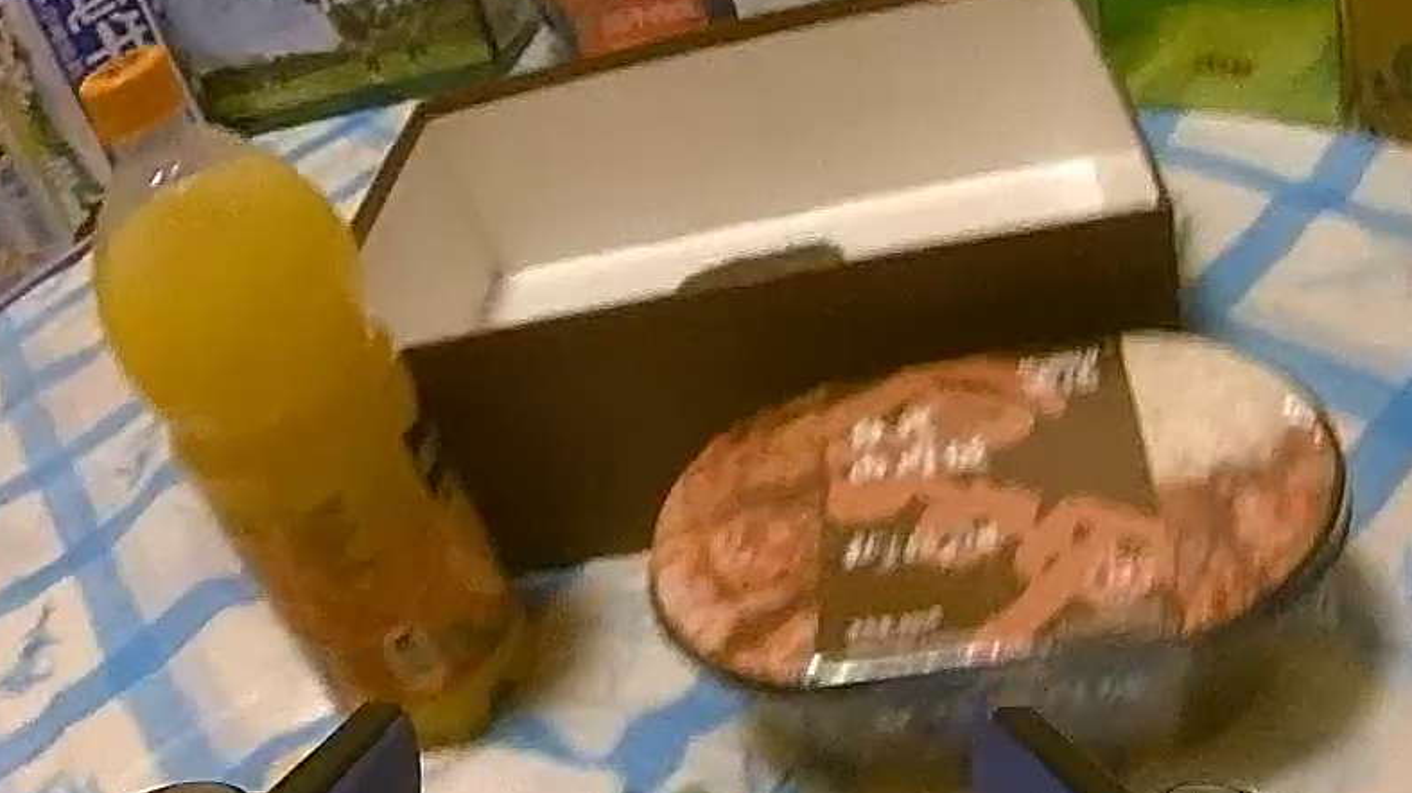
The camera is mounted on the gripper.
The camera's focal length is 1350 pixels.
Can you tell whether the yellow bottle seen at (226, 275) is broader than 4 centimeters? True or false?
True
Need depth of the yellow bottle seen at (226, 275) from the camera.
The yellow bottle seen at (226, 275) sits 15.5 inches from the camera.
